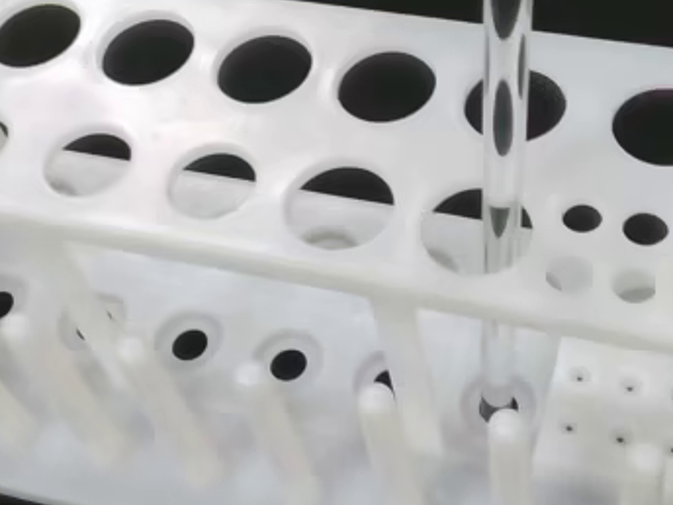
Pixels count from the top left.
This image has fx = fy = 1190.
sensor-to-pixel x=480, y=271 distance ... 233 mm.
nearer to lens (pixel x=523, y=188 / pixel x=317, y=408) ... Pixel x=523, y=188.
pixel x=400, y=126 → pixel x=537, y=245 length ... 41 mm.
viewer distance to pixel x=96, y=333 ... 292 mm.
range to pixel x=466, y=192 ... 242 mm.
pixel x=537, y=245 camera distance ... 229 mm.
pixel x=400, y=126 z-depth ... 249 mm.
